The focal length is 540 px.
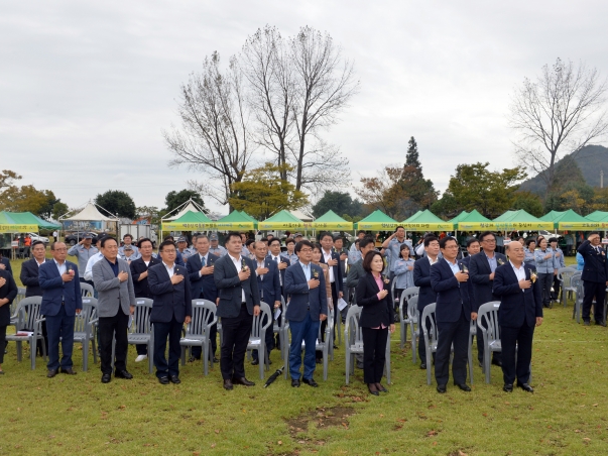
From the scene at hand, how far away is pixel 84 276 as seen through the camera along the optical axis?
30.2 feet

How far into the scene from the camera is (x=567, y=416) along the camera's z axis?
210 inches

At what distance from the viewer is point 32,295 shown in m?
7.56

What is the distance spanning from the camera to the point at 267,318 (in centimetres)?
712

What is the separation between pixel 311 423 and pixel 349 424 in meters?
0.37

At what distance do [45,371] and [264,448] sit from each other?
151 inches

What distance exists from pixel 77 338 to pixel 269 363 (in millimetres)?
2586

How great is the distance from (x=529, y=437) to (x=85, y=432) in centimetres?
400

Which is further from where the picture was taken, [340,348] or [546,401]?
[340,348]

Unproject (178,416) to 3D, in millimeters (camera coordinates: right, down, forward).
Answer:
(-1245, 1871, 5343)

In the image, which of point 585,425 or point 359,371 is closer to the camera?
point 585,425

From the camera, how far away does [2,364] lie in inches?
289

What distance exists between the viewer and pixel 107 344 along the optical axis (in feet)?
21.2

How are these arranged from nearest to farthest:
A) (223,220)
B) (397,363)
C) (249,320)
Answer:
(249,320)
(397,363)
(223,220)

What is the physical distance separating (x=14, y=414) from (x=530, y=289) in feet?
18.4

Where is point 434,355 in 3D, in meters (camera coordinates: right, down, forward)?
(1.71, 1.68, 7.09)

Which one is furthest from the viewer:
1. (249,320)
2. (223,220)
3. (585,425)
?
(223,220)

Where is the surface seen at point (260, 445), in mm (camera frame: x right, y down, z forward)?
(-374, 1872, 4633)

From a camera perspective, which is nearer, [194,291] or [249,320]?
[249,320]

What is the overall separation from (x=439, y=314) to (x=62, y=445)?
407 centimetres

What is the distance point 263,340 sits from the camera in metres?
6.75

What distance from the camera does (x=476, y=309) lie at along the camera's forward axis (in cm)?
711

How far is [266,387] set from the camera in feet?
20.8
